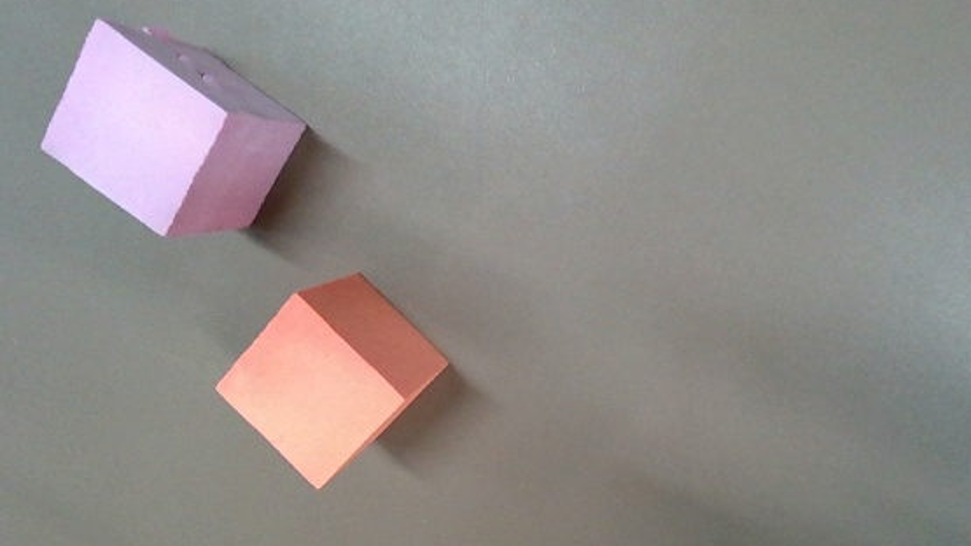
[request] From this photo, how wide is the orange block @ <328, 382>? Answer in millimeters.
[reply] Approx. 80 mm.
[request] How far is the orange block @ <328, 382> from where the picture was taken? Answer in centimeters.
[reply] Approx. 27.5 cm.
